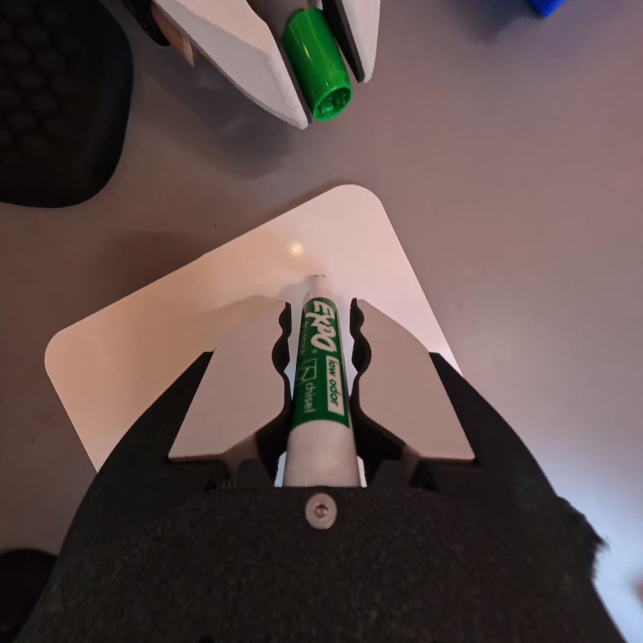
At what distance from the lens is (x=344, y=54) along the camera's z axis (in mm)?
91

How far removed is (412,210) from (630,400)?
0.543 ft

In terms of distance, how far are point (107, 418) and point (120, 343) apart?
0.048 meters

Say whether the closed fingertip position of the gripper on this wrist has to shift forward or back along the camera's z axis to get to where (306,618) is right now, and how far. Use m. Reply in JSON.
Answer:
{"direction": "back", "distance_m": 0.106}

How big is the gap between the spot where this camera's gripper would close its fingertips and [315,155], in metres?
0.090

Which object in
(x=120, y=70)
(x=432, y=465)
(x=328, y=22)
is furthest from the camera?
(x=120, y=70)

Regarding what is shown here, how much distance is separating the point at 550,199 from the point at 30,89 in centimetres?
29.3

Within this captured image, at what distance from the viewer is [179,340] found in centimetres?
16.6

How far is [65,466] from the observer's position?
17.2cm

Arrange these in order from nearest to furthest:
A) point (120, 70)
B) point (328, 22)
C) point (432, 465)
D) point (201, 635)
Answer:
point (201, 635) < point (432, 465) < point (328, 22) < point (120, 70)

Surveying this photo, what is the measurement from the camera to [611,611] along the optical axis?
160 mm

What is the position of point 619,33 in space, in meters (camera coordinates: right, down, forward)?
(0.163, -0.157, 0.147)

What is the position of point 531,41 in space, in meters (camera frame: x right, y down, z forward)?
(0.117, -0.156, 0.150)

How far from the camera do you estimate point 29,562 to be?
170 millimetres

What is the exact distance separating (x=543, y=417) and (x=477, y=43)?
0.216 m

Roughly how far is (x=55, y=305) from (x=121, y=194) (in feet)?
0.267

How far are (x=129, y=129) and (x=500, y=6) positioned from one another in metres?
0.223

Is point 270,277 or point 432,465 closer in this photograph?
point 432,465

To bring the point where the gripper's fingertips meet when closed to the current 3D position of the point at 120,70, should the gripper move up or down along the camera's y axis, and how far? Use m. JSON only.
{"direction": "up", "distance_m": 0.135}

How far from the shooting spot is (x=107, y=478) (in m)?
0.058

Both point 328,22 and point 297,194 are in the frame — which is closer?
point 328,22

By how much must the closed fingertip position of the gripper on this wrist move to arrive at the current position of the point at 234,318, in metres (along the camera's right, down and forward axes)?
(-0.053, 0.006, 0.019)

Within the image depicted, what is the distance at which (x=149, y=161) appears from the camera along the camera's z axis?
163mm

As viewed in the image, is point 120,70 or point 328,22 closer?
point 328,22

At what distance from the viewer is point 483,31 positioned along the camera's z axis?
151 millimetres

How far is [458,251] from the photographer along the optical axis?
0.156 meters

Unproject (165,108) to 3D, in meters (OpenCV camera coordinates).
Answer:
(-0.093, -0.127, 0.161)
